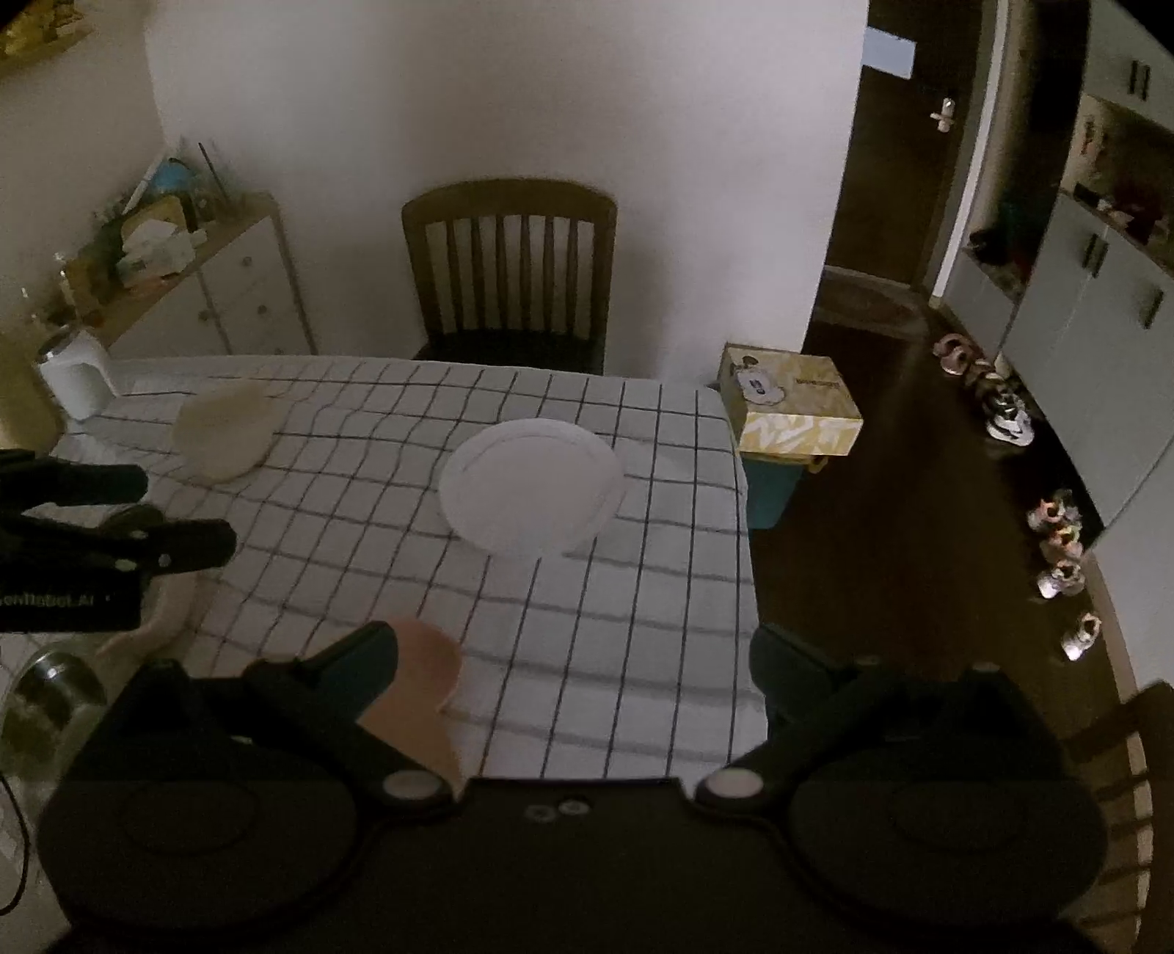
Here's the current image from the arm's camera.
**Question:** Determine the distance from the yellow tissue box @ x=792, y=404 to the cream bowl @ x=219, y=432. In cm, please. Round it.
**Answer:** 104 centimeters.

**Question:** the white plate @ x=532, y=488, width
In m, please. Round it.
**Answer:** 0.16 meters.

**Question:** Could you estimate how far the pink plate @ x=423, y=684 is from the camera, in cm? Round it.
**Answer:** 33 centimeters.

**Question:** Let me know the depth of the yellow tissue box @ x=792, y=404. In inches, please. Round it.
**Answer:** 43 inches.

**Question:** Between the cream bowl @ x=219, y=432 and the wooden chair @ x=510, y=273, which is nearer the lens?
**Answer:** The cream bowl.

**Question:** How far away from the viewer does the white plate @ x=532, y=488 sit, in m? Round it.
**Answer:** 0.47 meters.

